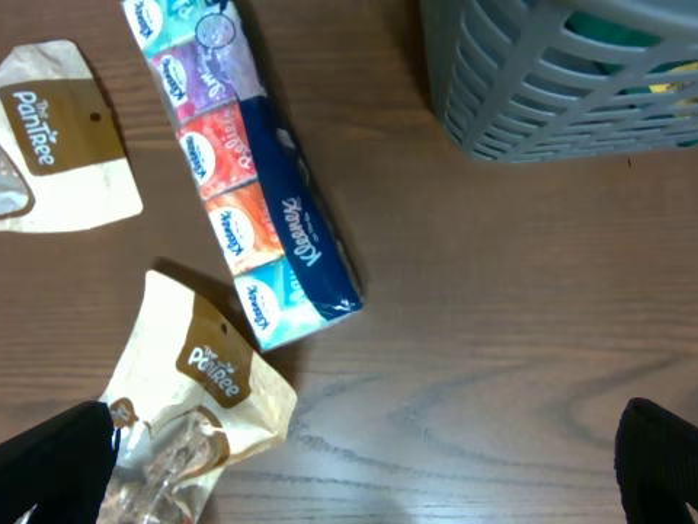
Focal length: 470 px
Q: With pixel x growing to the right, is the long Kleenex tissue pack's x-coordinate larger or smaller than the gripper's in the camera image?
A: smaller
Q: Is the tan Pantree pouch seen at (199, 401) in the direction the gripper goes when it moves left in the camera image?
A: yes
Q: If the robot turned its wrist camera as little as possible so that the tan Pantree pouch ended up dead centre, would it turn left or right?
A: left
